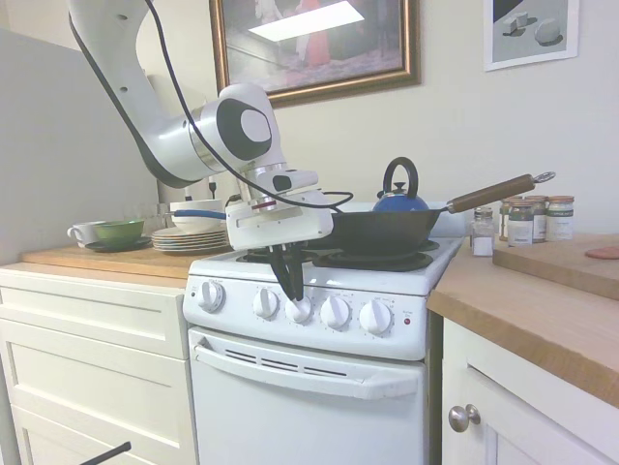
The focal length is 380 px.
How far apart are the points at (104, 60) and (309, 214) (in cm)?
32.5
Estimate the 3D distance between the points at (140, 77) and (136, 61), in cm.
2.0
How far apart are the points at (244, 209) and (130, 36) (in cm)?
28.9
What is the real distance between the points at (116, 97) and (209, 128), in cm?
12.8
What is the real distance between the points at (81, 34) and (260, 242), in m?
0.36
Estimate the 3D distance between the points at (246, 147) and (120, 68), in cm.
18.1
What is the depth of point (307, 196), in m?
0.56
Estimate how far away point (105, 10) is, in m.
0.41
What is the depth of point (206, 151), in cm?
50.6
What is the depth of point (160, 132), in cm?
53.0
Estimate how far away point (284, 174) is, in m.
0.57
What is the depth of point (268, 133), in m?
0.55
